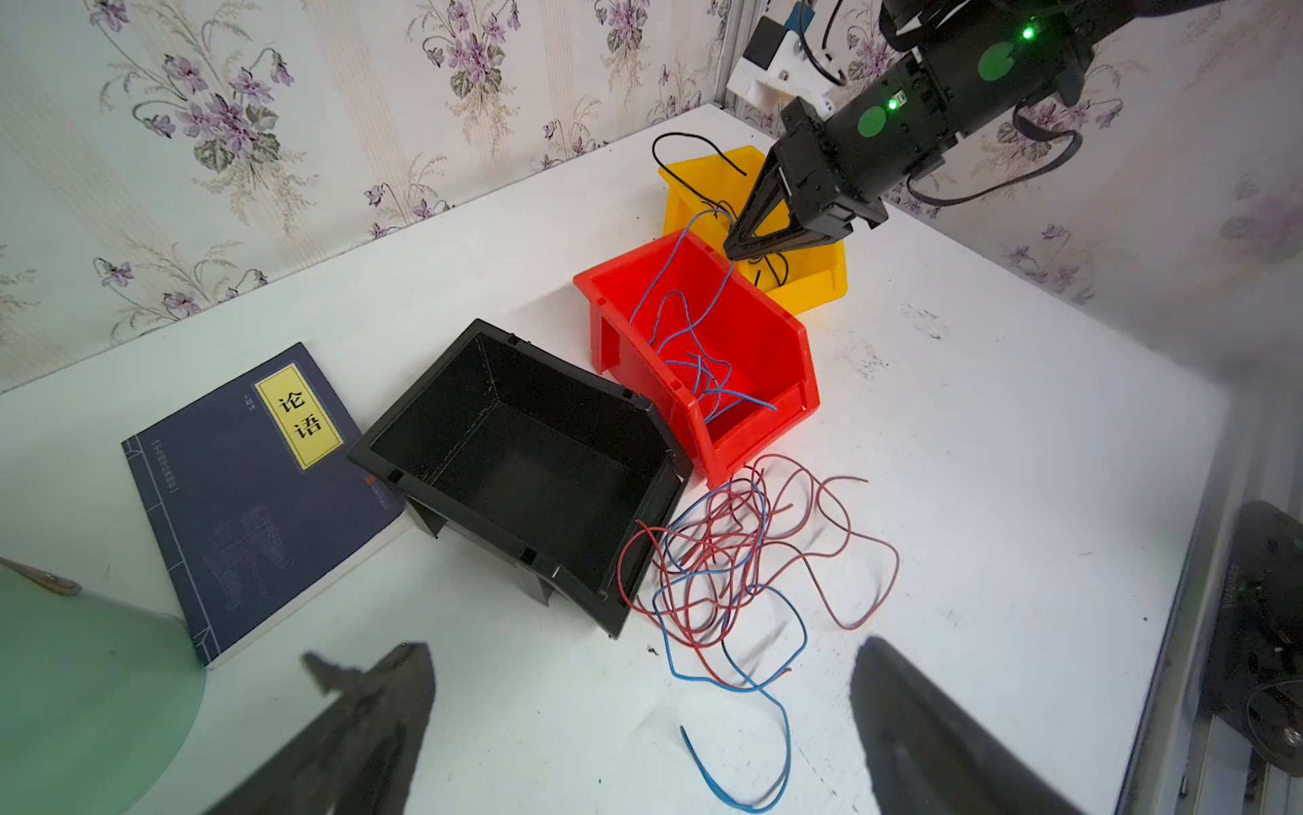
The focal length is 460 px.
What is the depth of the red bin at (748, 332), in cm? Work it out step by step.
Actual span ≈ 18.6 cm
Edges: (613, 259), (782, 433)
Span in pixels = √((782 - 613)² + (433 - 259)²) = 243 px
Depth = focal length · actual span / span in pixels = 460 · 18.6 / 243 = 35.2 cm
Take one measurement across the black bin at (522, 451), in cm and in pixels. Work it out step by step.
Actual span ≈ 11.9 cm
Edges: (483, 544), (573, 366)
Span in pixels = √((573 - 483)² + (544 - 366)²) = 199 px
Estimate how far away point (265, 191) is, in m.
0.424
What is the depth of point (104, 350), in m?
0.403
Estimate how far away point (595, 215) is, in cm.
53.6
